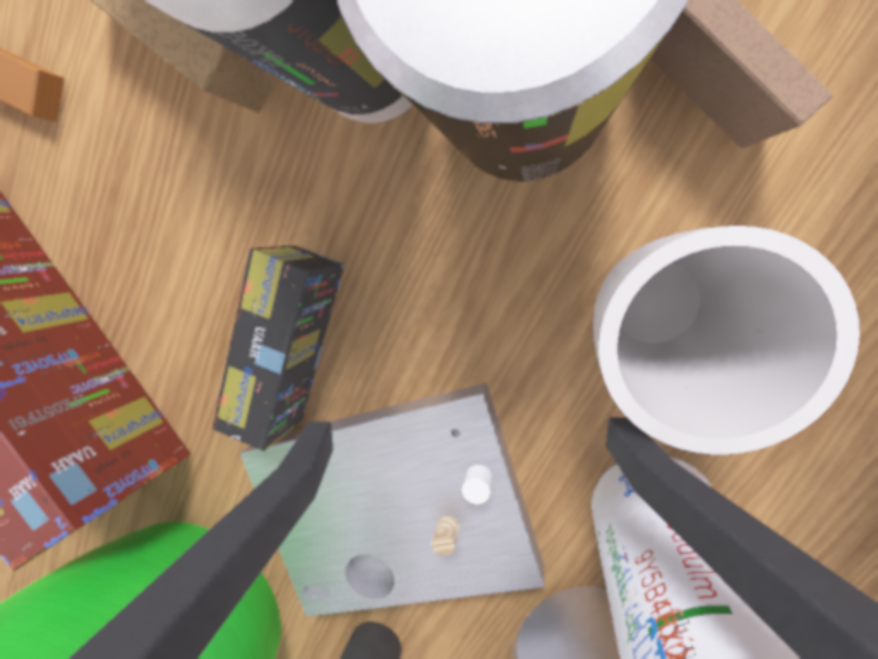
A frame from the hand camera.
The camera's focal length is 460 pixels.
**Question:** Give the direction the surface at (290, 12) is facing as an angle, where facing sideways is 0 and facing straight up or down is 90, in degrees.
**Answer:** 0 degrees

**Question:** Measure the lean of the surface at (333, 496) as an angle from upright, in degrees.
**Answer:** 90 degrees

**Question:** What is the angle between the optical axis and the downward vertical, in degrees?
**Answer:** 17 degrees

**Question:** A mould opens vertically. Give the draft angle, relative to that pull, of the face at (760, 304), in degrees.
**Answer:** 7 degrees

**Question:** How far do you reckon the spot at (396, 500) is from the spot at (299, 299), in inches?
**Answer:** 4 inches

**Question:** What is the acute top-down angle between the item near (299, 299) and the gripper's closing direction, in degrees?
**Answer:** 71 degrees

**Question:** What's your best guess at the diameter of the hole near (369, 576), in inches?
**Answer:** 1 inch

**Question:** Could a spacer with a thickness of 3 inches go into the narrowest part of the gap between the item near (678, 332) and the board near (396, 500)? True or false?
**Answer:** false

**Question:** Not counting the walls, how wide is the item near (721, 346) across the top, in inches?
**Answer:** 2 inches

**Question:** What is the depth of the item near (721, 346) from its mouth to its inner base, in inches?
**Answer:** 3 inches

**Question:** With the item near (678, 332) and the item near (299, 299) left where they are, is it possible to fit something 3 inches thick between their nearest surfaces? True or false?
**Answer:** true

